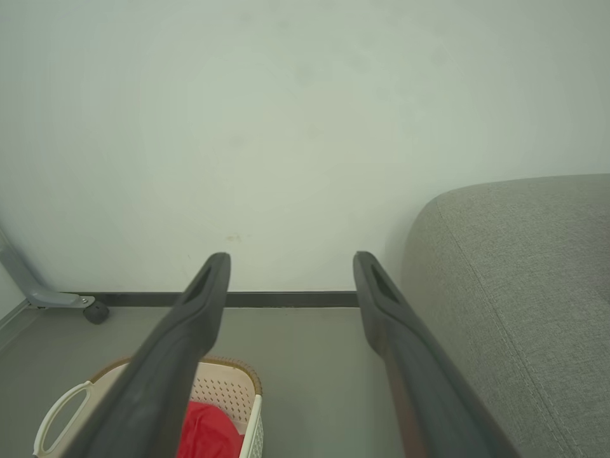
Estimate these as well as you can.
Who's farther from the camera here, the spot at column 33, row 315 or the spot at column 333, row 201? -> The spot at column 33, row 315
Camera distance of the spot at column 273, row 263? I need it in millimeters. A rough figure will do. -> 721 mm
distance from camera to the spot at column 66, row 42? I need it in millimeters. A rough figure will do. -> 553 mm
At what distance from the camera does the spot at column 339, row 78 appear? I need it in millimeters. A rough figure will do. -> 518 mm
Next, the distance between the spot at column 273, row 263 and the spot at column 333, row 201. I need it in millimeters. A rough figure will do. -> 210 mm
Would you say the spot at column 123, row 394 sits under 30 mm away from the camera? -> No
